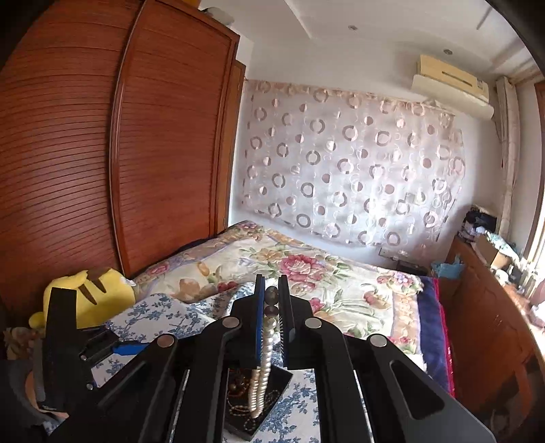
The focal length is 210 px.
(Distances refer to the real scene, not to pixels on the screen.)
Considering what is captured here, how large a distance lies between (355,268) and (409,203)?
0.990 meters

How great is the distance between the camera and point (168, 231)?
3.550ft

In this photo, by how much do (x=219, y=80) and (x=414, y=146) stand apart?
1.676 meters

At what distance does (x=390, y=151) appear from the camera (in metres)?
1.593

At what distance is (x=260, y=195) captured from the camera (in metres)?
2.300

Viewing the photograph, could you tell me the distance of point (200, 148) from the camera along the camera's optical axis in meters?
1.126

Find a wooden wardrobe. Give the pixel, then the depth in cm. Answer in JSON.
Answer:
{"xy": [102, 153], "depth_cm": 61.5}

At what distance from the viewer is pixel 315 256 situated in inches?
52.54

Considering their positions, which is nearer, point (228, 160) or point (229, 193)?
point (228, 160)

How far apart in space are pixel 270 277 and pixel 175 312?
2.257ft

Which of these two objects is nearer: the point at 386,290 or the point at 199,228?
the point at 386,290

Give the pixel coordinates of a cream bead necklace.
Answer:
(261,388)

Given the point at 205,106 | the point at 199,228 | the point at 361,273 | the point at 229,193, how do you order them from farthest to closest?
the point at 229,193
the point at 199,228
the point at 361,273
the point at 205,106

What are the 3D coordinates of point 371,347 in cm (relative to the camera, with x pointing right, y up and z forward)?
(3.8, -4.4, 6.3)

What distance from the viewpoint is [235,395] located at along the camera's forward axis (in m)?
0.252

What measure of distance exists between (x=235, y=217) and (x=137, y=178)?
173.4 centimetres

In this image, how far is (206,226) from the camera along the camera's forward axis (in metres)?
1.388

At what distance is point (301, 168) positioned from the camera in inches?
79.28

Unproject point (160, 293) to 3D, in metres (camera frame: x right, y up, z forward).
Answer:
(-0.285, -0.165, 0.470)
